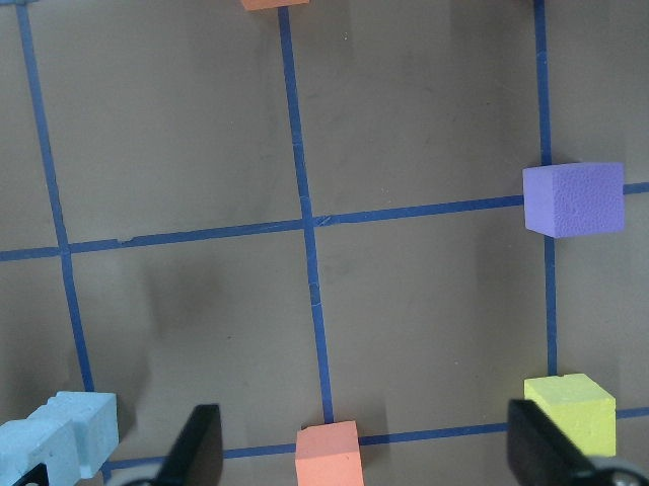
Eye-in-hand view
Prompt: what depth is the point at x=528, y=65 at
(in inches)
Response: 17

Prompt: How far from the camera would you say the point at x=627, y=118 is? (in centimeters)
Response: 45

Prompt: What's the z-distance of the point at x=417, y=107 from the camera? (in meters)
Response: 0.45

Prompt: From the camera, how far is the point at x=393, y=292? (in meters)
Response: 0.48

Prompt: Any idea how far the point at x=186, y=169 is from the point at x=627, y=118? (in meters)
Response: 0.43

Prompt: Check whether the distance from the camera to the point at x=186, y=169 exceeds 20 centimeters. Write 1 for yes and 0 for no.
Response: 1

